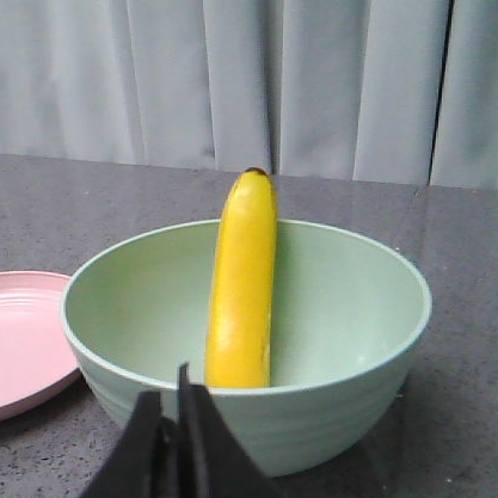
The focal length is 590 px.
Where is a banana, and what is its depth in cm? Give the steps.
Pixel: (237, 351)
Endpoints: (213, 276), (272, 279)
Size in the image = √((272 − 213)² + (279 − 276)²) = 59 px
True size ≈ 3.7 cm
Depth = focal length × true size / size in the image = 590 × 3.7 / 59 = 37.0 cm
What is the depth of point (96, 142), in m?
0.937
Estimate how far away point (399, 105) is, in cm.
70.6
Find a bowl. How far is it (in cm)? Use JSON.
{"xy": [351, 301], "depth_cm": 37.8}
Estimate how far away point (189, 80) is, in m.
0.812
